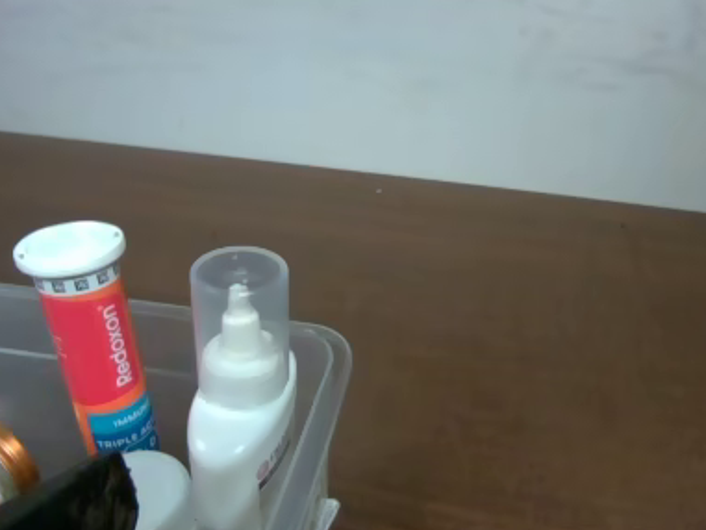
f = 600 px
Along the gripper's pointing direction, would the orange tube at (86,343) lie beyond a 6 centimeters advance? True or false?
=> true
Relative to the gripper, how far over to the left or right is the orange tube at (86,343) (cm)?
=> 11.9 centimeters to the left, approximately.
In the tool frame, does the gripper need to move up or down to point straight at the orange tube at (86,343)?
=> Move down.
